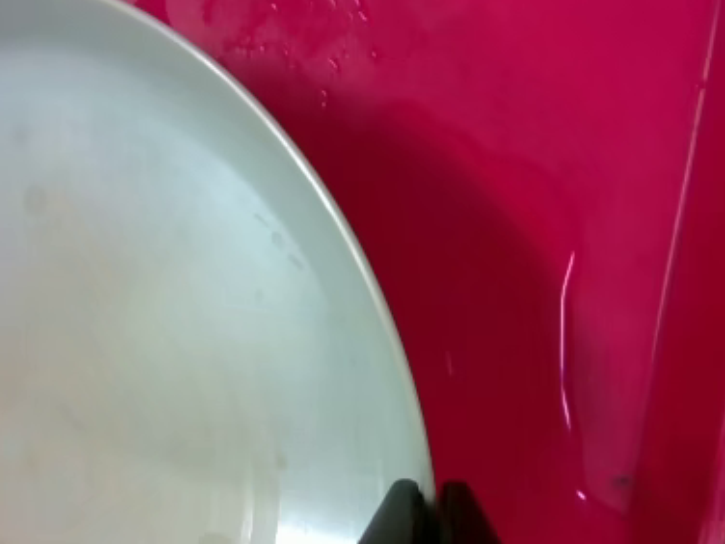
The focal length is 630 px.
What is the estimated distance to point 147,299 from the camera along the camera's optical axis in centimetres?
14.0

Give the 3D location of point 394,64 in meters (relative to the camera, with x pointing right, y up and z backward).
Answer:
(0.007, 0.044, -0.134)

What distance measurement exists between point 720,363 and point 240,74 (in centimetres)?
11.9

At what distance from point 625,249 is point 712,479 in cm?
5.1

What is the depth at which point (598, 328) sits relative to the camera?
12.8cm

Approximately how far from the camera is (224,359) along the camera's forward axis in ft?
0.446

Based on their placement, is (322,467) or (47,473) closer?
(322,467)

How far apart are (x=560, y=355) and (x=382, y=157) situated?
57 mm

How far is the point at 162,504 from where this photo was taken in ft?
0.466

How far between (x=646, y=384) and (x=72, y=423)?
5.02 inches

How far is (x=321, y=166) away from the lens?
0.139 metres

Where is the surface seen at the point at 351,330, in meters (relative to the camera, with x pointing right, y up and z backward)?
(-0.002, -0.012, -0.126)

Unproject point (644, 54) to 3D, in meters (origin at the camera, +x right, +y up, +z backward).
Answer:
(0.058, 0.045, -0.124)

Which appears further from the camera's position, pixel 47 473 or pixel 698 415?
pixel 47 473

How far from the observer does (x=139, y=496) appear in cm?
14.4

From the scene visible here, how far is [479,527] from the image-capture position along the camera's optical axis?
0.074 m

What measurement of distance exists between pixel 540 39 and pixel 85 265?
0.360ft

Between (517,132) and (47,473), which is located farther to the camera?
(47,473)

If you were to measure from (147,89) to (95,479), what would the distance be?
87 millimetres

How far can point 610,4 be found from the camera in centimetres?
12.5

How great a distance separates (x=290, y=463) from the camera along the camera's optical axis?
0.131 m
